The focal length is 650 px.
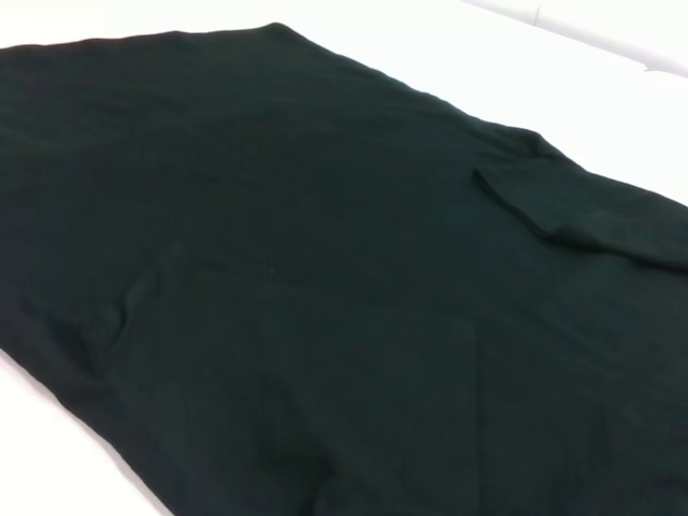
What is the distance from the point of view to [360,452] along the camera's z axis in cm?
27.3

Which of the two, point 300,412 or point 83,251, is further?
point 83,251

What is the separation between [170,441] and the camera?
0.265 metres

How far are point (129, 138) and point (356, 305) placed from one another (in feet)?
0.812

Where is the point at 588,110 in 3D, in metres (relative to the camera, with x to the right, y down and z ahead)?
(0.277, -0.167, 0.726)

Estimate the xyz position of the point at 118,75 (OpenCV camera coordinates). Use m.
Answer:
(-0.199, -0.170, 0.604)

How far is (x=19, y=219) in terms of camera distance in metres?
0.384

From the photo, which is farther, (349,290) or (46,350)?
(349,290)

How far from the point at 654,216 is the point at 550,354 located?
0.218m

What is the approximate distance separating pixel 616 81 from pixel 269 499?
77.8 cm

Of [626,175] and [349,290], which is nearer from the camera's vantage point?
[349,290]

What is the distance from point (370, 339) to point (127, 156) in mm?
244

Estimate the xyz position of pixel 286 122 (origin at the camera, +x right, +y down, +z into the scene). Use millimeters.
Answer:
(-44, -121, 568)

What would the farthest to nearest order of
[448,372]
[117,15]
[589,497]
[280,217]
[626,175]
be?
[117,15] → [626,175] → [280,217] → [448,372] → [589,497]

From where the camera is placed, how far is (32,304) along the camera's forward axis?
324 millimetres

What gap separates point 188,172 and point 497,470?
0.296 metres

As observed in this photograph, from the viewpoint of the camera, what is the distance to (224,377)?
29.8 cm

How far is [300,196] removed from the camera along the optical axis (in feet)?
1.498

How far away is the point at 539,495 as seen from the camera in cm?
26.6

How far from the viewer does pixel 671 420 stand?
31.5cm

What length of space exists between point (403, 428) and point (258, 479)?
0.225 feet

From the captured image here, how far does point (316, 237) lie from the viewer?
16.26 inches

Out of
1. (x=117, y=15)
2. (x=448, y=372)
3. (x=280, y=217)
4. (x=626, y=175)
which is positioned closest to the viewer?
(x=448, y=372)
